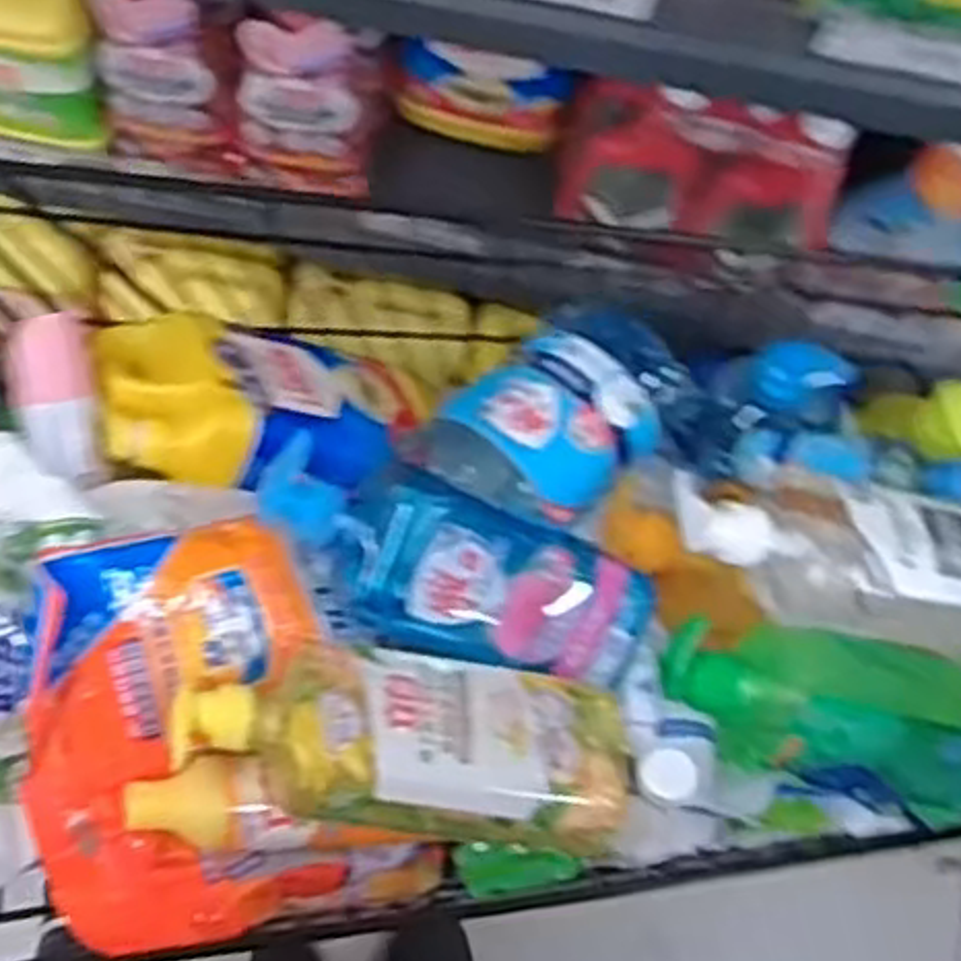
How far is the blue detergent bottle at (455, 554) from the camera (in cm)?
76.4
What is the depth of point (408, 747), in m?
0.676
